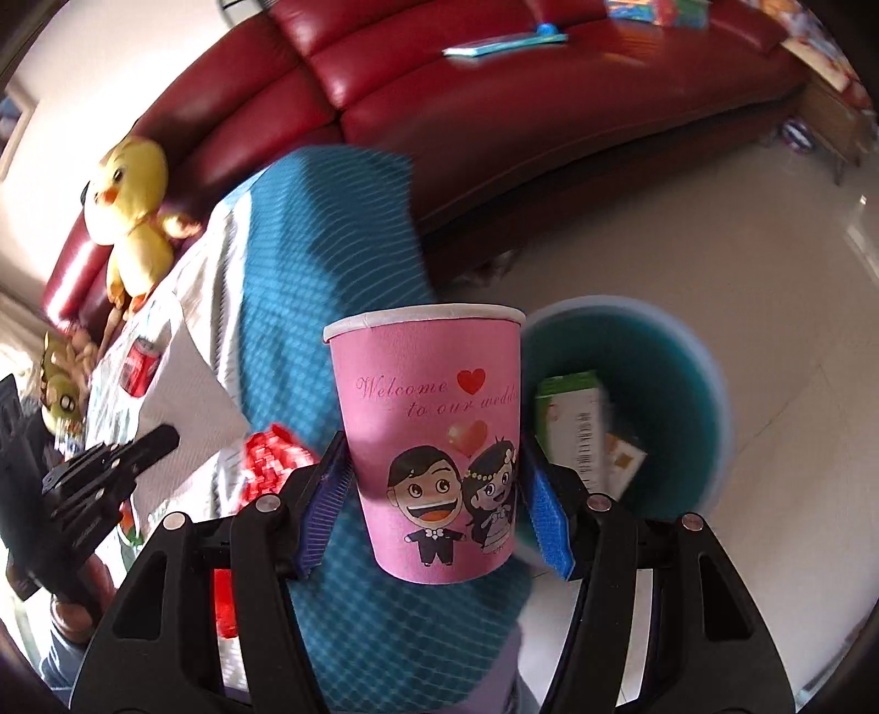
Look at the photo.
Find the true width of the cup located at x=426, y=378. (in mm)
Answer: Just about 53 mm.
